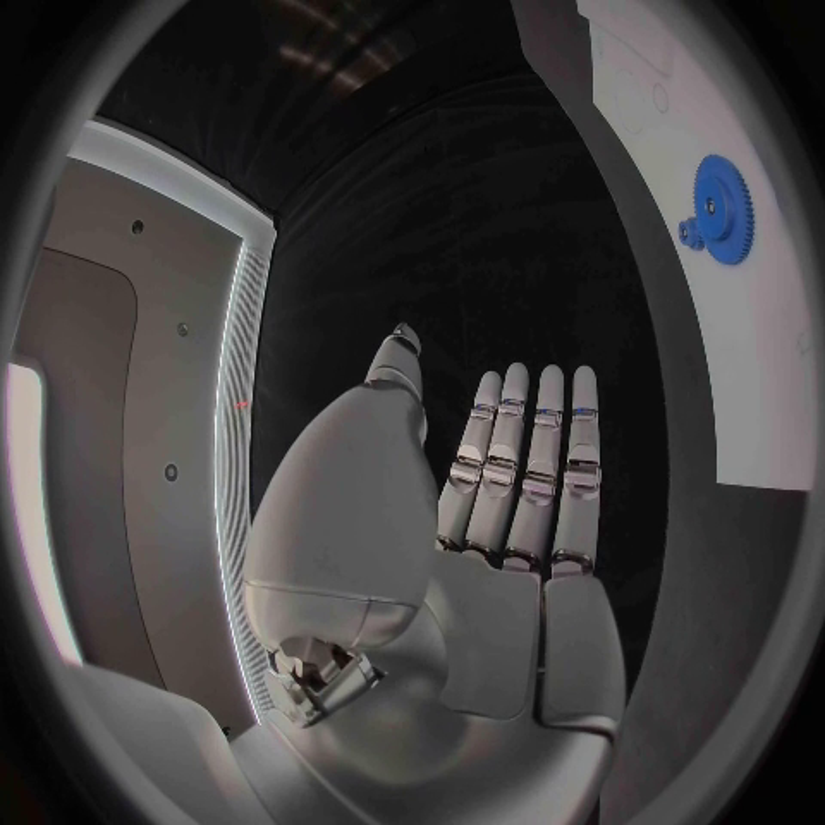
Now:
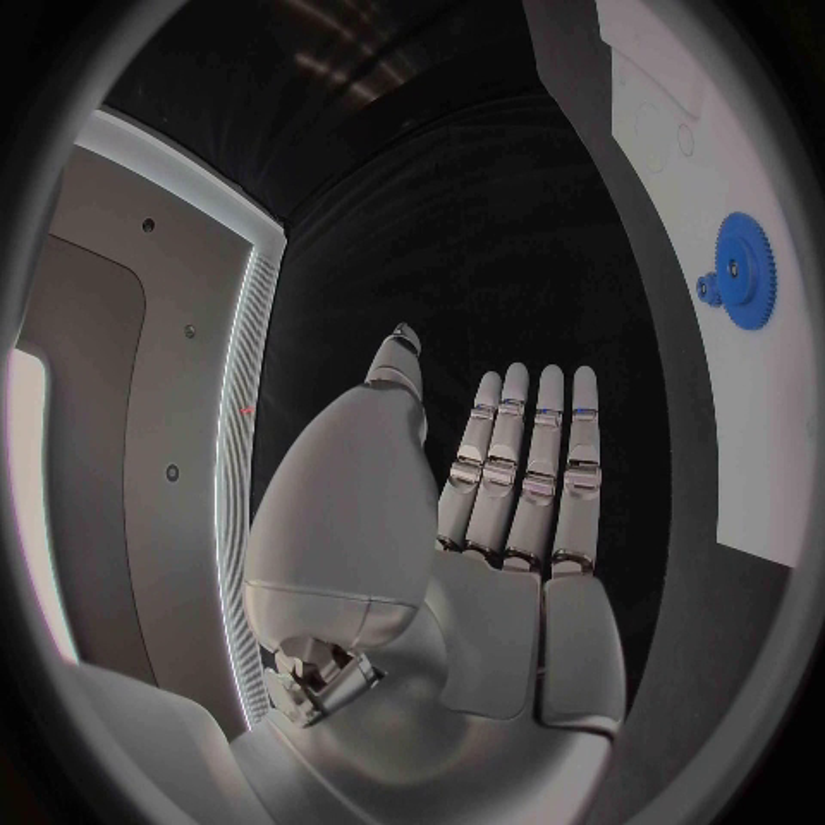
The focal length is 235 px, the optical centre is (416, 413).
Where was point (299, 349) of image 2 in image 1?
[294, 339]
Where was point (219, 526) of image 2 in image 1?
[219, 524]
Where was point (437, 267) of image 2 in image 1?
[429, 249]
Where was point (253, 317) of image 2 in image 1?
[246, 311]
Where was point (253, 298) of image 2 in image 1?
[245, 293]
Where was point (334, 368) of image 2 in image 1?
[329, 355]
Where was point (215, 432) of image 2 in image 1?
[212, 429]
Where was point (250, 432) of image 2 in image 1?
[247, 426]
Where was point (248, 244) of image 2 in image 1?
[238, 239]
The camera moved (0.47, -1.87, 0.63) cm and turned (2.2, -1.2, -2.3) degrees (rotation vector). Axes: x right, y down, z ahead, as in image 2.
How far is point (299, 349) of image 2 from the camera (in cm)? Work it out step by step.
Match in image 1: (294, 339)
Lens distortion: too large to triangulate
Depth by eye ~ 88.3 cm
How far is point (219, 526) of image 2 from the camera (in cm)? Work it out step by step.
Match in image 1: (219, 524)
Lens distortion: too large to triangulate
Depth by eye ~ 88.2 cm
